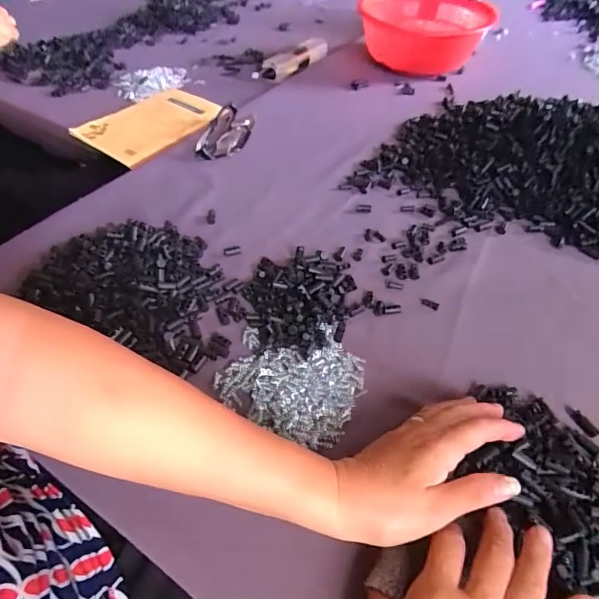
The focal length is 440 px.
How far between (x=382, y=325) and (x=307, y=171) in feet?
0.92

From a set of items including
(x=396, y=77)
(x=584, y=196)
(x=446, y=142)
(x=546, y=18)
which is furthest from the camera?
(x=546, y=18)

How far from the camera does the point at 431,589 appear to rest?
23.9 centimetres

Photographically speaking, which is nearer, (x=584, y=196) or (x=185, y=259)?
(x=185, y=259)

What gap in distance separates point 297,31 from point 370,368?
37.40 inches

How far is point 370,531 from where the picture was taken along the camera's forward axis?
263 millimetres

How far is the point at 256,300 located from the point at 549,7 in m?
1.23

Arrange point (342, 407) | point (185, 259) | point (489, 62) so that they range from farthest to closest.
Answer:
point (489, 62), point (185, 259), point (342, 407)

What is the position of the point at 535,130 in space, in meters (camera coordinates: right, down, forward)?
(0.302, -0.214, 0.600)

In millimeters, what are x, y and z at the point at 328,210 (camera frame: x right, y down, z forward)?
(35, -111, 576)

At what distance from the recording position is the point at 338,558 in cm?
28.6

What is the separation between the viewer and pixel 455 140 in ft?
2.11

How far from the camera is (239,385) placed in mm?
384

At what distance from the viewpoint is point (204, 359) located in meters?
0.40

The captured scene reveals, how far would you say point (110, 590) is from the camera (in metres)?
0.34

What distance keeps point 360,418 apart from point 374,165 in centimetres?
39.6

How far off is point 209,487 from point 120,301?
23.5 cm

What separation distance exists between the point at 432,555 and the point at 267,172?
499mm

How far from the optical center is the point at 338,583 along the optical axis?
0.917 feet

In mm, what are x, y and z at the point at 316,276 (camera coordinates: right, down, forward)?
(16, -21, 462)

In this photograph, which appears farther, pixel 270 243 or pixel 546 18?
pixel 546 18

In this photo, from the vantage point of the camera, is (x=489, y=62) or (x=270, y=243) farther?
(x=489, y=62)

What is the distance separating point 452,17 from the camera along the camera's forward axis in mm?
945
